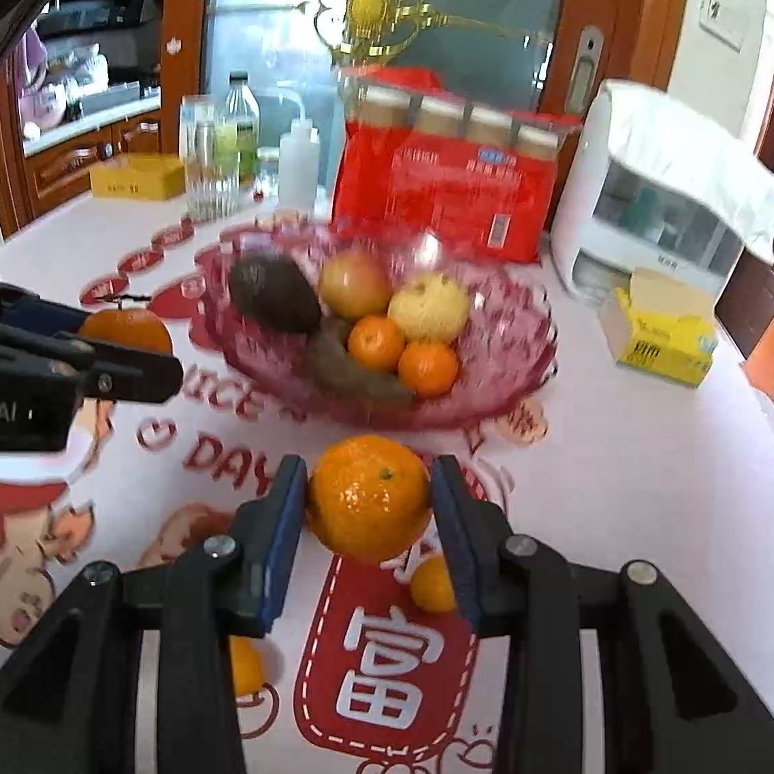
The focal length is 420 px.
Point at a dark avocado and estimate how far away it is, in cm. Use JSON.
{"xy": [270, 290], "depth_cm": 28.8}
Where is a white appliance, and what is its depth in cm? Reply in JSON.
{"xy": [664, 191], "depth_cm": 37.7}
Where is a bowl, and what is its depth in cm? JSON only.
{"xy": [504, 348], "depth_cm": 33.1}
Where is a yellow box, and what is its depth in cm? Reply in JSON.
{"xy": [659, 327], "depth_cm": 38.4}
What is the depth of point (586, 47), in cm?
42.7
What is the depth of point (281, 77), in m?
0.595
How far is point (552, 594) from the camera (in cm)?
6.1
